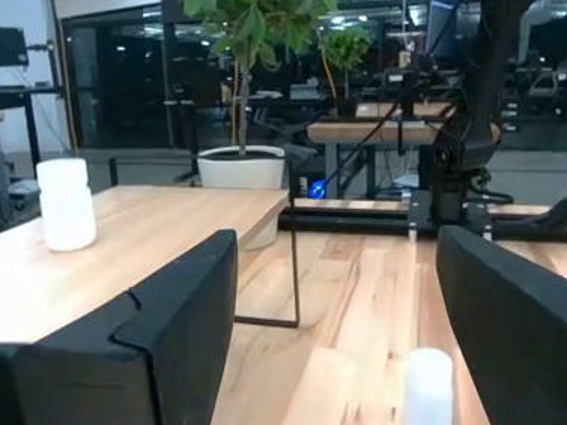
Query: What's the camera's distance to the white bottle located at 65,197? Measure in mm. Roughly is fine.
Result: 330mm.
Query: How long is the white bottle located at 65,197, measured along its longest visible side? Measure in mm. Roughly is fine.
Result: 62mm.
